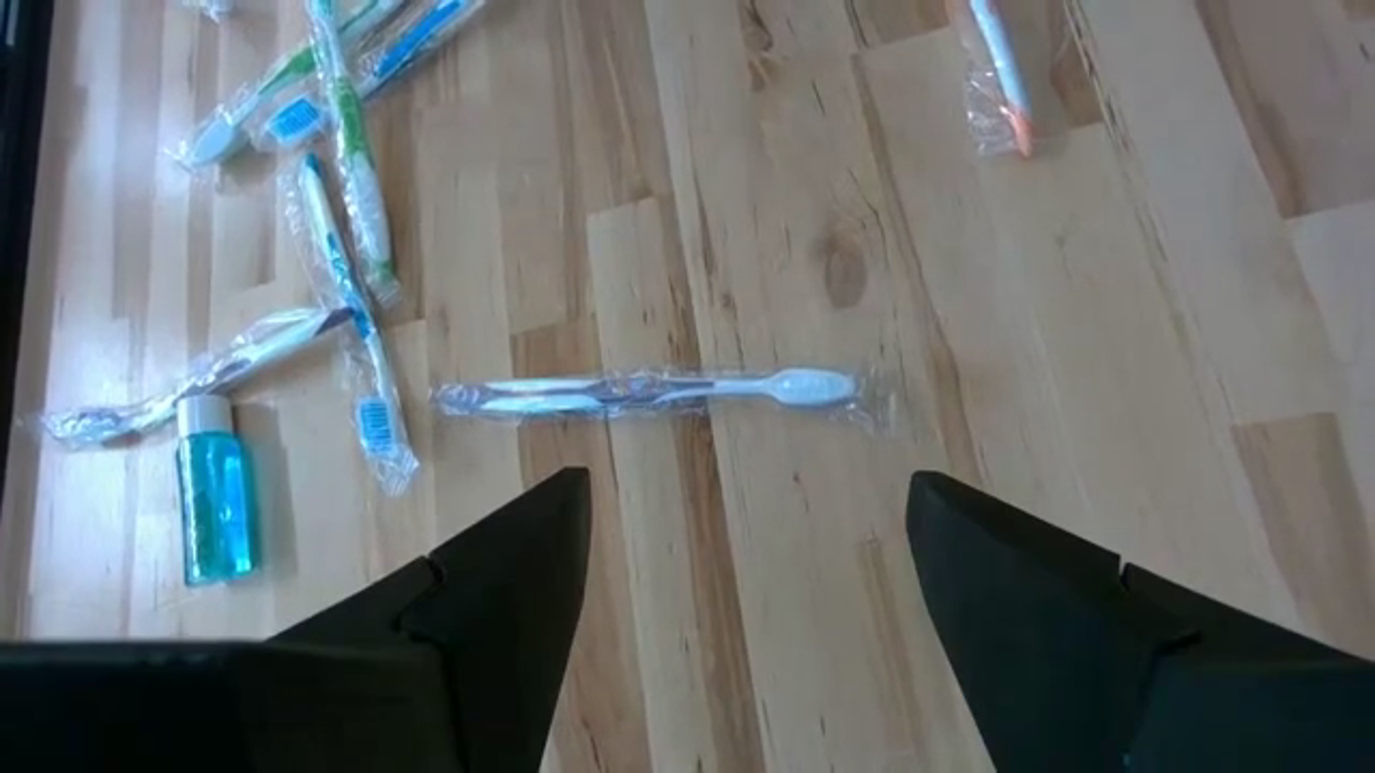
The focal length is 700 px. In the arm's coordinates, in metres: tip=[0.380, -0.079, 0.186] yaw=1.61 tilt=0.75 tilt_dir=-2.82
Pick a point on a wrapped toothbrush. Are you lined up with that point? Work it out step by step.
Wrapped toothbrush: at (643, 396)
Going straight down, the gripper lands at: (832, 598)
Offset right in the picture ≈ -0.073 m
Offset up in the picture ≈ 0.084 m
Picture right, in the arm's axes = (cos(yaw), sin(yaw)) = (cos(1.61), sin(1.61)) = (-0.039, 0.999)
Picture up, in the arm's axes = (-sin(yaw), cos(yaw)) = (-0.999, -0.039)
Move = offset right * picture right + offset up * picture up = -0.073 * (-0.039, 0.999) + 0.084 * (-0.999, -0.039) = (-0.081, -0.076) m
Target = tip + move = (0.380, -0.079) + (-0.081, -0.076) = (0.299, -0.155) m
Length of the move = sqrt((-0.081)^2 + (-0.076)^2) = 0.111 m
Lined up (within 0.02 m)? 0.111 >= 0.02, so no
